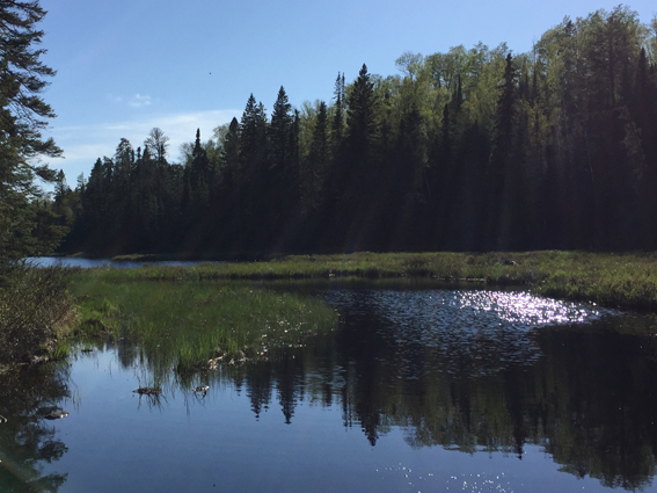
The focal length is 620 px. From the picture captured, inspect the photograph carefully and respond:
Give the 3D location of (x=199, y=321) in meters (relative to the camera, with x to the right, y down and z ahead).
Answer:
(-4.46, 2.60, 21.04)

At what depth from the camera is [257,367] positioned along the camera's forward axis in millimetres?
16707

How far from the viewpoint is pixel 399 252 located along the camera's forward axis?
6335 cm

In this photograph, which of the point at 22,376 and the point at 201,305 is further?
the point at 201,305

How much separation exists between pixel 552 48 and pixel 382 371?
212 feet

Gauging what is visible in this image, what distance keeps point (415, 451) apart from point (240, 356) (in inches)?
303

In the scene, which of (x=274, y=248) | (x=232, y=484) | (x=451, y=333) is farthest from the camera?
(x=274, y=248)

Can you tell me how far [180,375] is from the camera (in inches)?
609

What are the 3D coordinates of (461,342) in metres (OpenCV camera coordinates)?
(4.27, 3.11, 20.45)

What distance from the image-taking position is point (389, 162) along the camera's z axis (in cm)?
7473

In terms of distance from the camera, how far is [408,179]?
72980mm

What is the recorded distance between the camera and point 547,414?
1326 centimetres

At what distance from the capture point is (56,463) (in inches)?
379

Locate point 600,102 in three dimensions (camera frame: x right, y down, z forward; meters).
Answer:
(26.08, -13.87, 61.63)

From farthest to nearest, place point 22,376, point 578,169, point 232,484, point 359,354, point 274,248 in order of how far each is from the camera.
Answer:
point 274,248, point 578,169, point 359,354, point 22,376, point 232,484

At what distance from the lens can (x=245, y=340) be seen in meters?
18.8

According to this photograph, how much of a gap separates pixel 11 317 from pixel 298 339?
9.13 metres

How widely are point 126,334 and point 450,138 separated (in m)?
57.8

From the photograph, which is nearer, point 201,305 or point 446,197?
point 201,305

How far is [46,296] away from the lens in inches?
764

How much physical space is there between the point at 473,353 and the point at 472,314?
7.53 meters

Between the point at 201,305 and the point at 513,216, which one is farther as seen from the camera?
the point at 513,216

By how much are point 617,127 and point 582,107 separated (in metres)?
4.16
